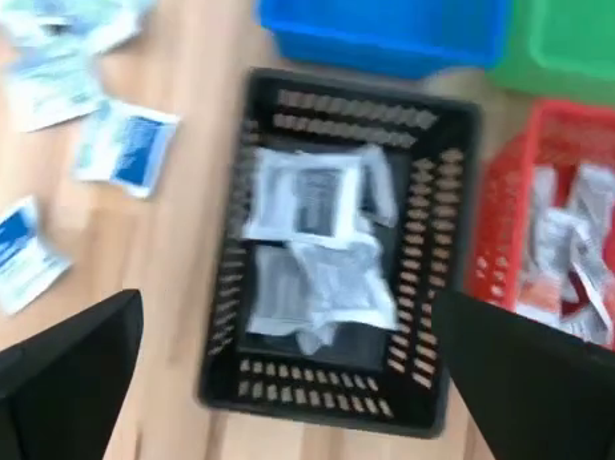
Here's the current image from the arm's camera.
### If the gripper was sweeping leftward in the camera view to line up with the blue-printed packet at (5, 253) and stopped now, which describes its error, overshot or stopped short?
Stopped short

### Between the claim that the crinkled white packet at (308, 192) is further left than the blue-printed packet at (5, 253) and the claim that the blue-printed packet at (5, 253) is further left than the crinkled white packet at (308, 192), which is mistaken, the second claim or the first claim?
The first claim

